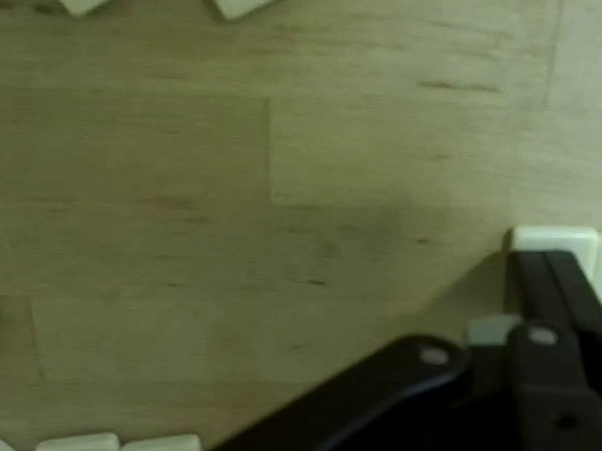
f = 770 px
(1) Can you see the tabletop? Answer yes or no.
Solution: yes
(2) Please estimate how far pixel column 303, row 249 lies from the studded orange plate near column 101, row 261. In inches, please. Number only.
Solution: not in frame
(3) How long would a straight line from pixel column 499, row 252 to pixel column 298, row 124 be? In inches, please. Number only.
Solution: 2.1
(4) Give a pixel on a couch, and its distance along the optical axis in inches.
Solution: not in this picture
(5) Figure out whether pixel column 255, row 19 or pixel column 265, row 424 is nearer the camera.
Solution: pixel column 265, row 424
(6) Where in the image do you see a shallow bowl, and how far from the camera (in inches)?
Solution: no shallow bowl in view
